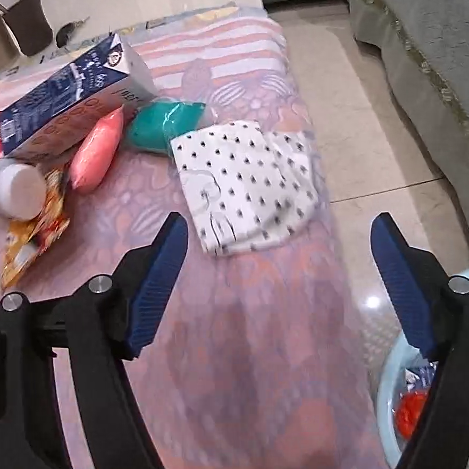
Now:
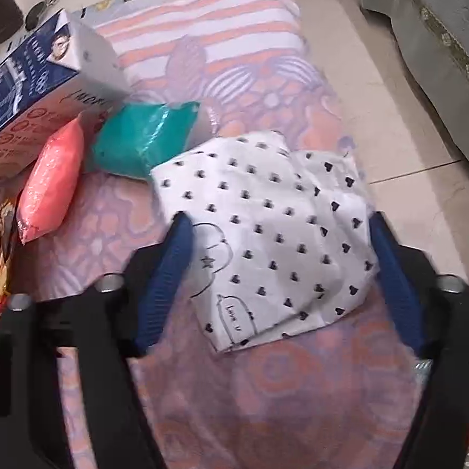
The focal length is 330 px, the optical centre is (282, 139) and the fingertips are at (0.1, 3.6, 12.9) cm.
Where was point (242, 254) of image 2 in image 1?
[228, 191]
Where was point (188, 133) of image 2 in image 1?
[197, 121]
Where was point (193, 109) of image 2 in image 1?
[201, 107]
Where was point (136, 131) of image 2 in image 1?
[161, 118]
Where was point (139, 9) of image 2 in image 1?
[159, 36]
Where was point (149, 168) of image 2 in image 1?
[169, 141]
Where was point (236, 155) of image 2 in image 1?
[227, 133]
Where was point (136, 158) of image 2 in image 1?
[160, 135]
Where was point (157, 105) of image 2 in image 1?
[176, 103]
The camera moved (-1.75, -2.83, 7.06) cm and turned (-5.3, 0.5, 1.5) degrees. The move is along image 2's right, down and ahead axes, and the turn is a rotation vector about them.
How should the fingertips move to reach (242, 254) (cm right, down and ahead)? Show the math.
Match in image 1: (228, 191)
Lens distortion: small
Without the rotation = (228, 191) rotated by (5.3, -0.5, -1.5) degrees = (227, 162)
Shift in y = 162 - 254 = -92 px
Pixels from centre = 162 - 139 = 23 px
Depth = (focal length × move down - pixels from centre × move ahead) / shift = (330 × (-2.83) - 23 × 7.06) / (-92) = (-933.9 - 162.38) / (-92) = -1096.28 / (-92) = 11.9 cm
Right of the camera ≈ -1.5 cm
Down from the camera ≈ 4.4 cm
Offset = (right, down, depth) - fingertips = (-1.5, 4.4, 11.9) - (0.1, 3.6, 12.9) = (-1.6, 0.8, -1.0) cm
Between the fingers? yes
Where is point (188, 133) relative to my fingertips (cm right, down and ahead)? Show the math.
Match in image 1: (197, 121)
Lens distortion: small
Without the rotation = (197, 121) rotated by (5.3, -0.5, -1.5) degrees = (192, 92)
Shift in y = 92 - 133 = -41 px
Pixels from centre = 92 - 139 = -47 px
Depth = (focal length × move down - pixels from centre × move ahead) / shift = (330 × (-2.83) - (-47) × 7.06) / (-41) = (-933.9 - (-331.82)) / (-41) = -602.08 / (-41) = 14.7 cm
Right of the camera = (x - centre x) × depth / focal length = (188 - 282) × 14.7 / 330 = -4.2 cm
Down from the camera = (y - centre y) × depth / focal length = (133 - 139) × 14.7 / 330 = -0.3 cm
Offset = (right, down, depth) - fingertips = (-4.2, -0.3, 14.7) - (0.1, 3.6, 12.9) = (-4.3, -3.9, 1.8) cm
Between the fingers? no
